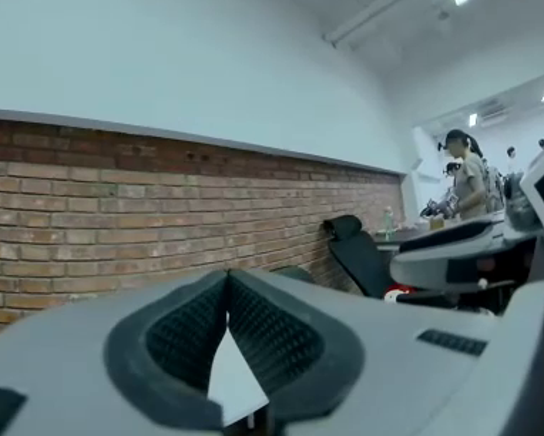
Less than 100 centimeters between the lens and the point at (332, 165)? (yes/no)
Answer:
No
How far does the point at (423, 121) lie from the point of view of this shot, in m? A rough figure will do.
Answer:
2.79 meters
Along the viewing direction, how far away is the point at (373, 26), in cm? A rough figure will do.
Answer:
191 centimeters
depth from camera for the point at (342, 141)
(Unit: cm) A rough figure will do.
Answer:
160 centimeters
